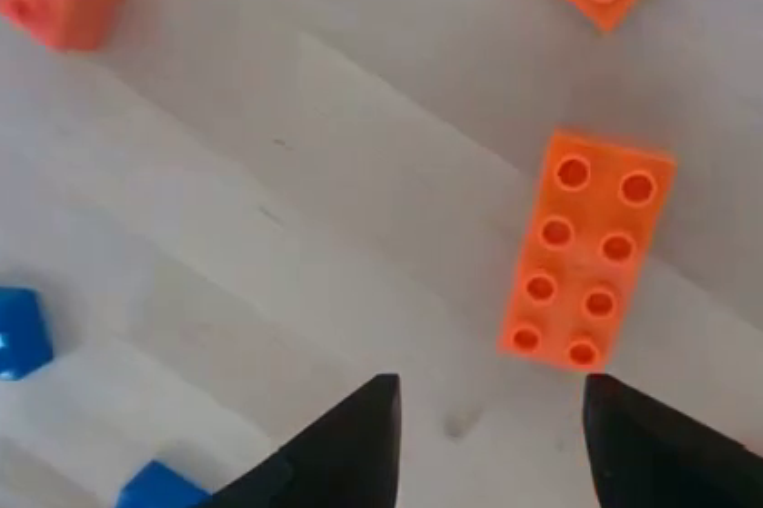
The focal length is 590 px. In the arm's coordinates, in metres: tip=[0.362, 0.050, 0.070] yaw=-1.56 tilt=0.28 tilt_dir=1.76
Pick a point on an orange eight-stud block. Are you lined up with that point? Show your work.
Orange eight-stud block: pixel (585, 247)
Going straight down, the gripper lands at: (540, 283)
Offset right in the image: about 0.010 m
Offset up in the image: about 0.011 m
Image right, in the arm's axes = (cos(yaw), sin(yaw)) = (cos(-1.56), sin(-1.56)) = (0.011, -1.000)
Image up, in the arm's axes = (-sin(yaw), cos(yaw)) = (1.000, 0.011)
Move = offset right * image right + offset up * image up = 0.010 * (0.011, -1.000) + 0.011 * (1.000, 0.011) = (0.011, -0.010) m
New position = tip + move = (0.362, 0.050) + (0.011, -0.010) = (0.373, 0.040) m
Distance to move = sqrt(0.011^2 + (-0.010)^2) = 0.015 m
Lined up (within 0.02 m)? 0.015 < 0.02, so yes
